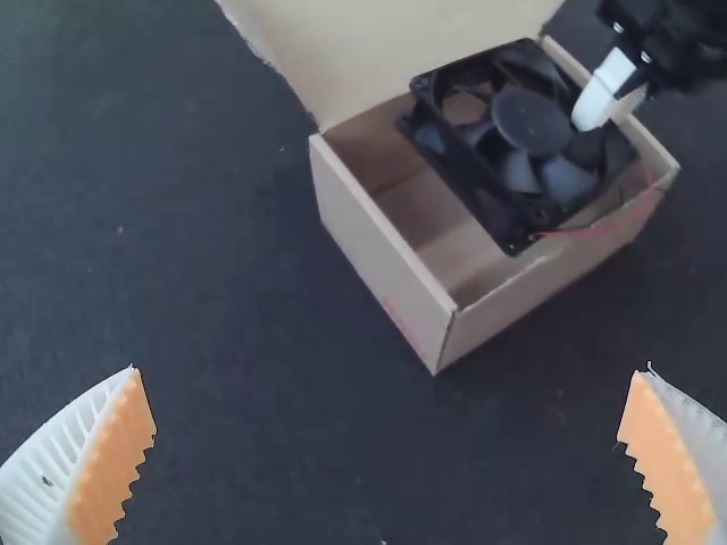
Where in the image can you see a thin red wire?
[591, 229]

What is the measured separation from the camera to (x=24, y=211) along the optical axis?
15.89 inches

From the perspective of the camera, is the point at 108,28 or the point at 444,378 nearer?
the point at 444,378

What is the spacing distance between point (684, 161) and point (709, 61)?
0.233 metres

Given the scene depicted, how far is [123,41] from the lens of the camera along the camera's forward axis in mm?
487

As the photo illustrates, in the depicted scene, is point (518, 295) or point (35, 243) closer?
point (518, 295)

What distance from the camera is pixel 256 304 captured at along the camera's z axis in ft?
1.242

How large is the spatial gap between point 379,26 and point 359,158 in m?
0.082

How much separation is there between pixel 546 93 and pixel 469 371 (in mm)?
166

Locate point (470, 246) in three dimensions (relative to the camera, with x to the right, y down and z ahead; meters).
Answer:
(0.050, -0.023, 0.398)

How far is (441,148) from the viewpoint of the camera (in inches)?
11.74

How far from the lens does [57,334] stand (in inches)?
14.25

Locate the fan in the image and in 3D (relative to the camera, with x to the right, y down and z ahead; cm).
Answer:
[517, 142], at (5.8, -6.5, 27.8)

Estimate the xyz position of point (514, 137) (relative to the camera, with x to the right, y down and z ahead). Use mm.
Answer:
(56, -67, 278)

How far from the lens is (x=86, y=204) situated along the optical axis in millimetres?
407

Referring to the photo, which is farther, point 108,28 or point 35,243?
point 108,28

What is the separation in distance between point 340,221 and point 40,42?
16.12 inches

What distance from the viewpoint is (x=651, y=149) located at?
0.332 m

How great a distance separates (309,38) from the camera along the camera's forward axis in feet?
1.096
